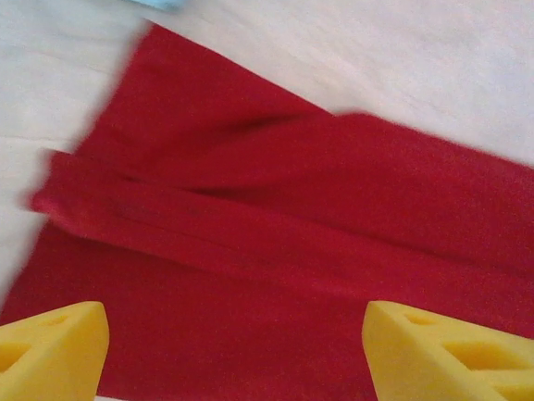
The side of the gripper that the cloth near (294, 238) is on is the right.
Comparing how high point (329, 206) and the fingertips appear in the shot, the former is higher.
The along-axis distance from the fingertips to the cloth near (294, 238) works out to 11.6 centimetres.
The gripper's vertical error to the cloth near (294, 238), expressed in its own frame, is 5.5 centimetres down.
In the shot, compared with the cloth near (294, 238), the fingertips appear lower.
